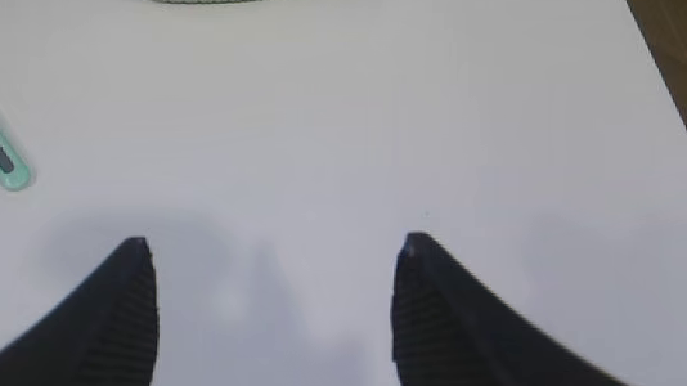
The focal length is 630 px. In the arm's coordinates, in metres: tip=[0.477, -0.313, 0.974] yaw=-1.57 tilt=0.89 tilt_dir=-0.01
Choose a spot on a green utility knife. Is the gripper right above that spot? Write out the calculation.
Green utility knife: at (8, 165)
Spot straight below the gripper: (260, 365)
Error right in the image: about -0.136 m
Error up in the image: about 0.106 m
Image right, in the arm's axes = (cos(yaw), sin(yaw)) = (cos(-1.57), sin(-1.57)) = (0.001, -1.000)
Image up, in the arm's axes = (-sin(yaw), cos(yaw)) = (1.000, 0.001)
Move = error right * image right + error up * image up = -0.136 * (0.001, -1.000) + 0.106 * (1.000, 0.001) = (0.106, 0.136) m
Goal = tip + move = (0.477, -0.313) + (0.106, 0.136) = (0.583, -0.177) m
Length of the move = sqrt(0.106^2 + 0.136^2) = 0.172 m
Lined up (within 0.02 m)? 0.172 >= 0.02, so no
